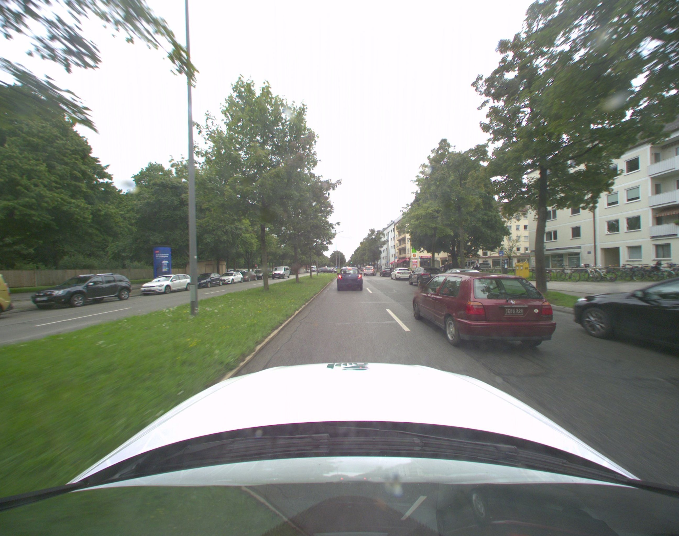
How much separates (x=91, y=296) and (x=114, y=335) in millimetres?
12607

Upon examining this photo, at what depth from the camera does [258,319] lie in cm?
611

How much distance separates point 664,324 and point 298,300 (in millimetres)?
9301

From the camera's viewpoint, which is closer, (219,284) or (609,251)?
(219,284)

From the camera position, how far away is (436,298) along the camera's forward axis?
226 inches

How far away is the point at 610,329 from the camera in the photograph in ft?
17.1

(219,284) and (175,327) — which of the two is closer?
(175,327)

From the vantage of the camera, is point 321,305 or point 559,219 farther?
point 559,219

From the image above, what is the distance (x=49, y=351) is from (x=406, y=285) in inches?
751

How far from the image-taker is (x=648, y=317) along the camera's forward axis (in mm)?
4482

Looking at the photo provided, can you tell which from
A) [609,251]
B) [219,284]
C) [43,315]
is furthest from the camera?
[609,251]

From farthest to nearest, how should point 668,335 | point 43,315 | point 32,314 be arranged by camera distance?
point 32,314
point 43,315
point 668,335

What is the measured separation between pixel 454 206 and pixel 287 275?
29.1 m

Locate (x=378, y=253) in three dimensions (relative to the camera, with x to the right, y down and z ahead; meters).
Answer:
(10.50, -3.99, 77.83)

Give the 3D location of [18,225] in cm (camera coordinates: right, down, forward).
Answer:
(-2044, -251, 1595)

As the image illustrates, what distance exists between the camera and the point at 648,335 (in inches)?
177

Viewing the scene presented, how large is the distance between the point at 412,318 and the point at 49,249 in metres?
70.6

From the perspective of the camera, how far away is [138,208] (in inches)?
1027

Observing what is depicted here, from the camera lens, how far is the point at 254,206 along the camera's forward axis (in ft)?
36.5

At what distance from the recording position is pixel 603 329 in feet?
17.4

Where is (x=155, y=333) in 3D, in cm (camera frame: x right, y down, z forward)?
(-378, 133, 507)

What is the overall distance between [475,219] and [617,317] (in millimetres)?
28330

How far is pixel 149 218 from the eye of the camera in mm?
29601
